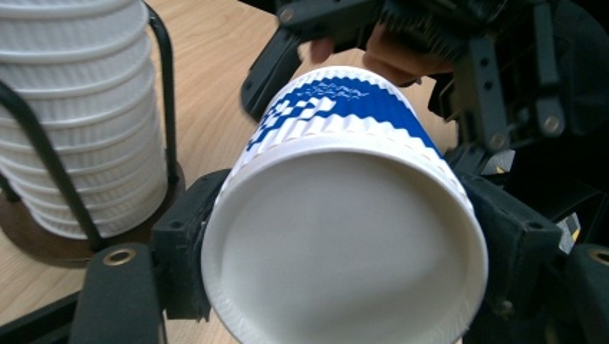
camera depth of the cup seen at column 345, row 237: 6.8 centimetres
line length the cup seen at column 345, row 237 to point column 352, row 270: 0.9 centimetres
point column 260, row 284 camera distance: 7.3 centimetres
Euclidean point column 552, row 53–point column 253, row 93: 11.9 centimetres
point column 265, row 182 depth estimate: 6.5 centimetres
